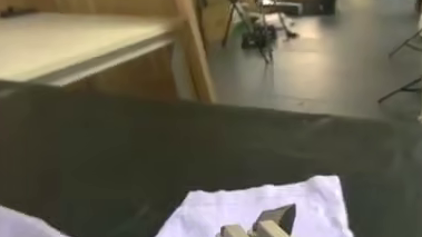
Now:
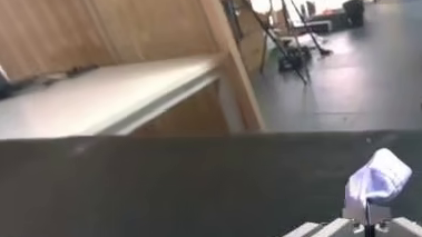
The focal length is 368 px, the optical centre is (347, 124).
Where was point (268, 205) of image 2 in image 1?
[197, 170]
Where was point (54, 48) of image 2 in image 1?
out of view
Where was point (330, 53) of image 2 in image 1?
[296, 37]
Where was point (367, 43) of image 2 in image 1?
[335, 32]
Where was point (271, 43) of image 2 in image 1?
[237, 17]
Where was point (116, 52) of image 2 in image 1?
[62, 0]
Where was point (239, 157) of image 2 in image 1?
[177, 122]
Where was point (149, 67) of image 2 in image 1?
[99, 21]
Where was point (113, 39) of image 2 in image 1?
out of view
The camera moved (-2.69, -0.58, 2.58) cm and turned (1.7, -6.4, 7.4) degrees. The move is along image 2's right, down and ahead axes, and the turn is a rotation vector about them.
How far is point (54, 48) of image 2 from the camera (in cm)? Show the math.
Same point in image 1: out of view, so can't triangulate
Depth ≈ 159.3 cm
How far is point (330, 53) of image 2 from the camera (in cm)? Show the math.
Same point in image 1: (296, 37)
Lens distortion: small
With the camera's turn undone = (296, 37) rotated by (-1.7, 6.4, -7.4) degrees = (328, 54)
Shift in x = 328 − 330 = -2 px, too small to triangulate
Depth ≈ 410.6 cm
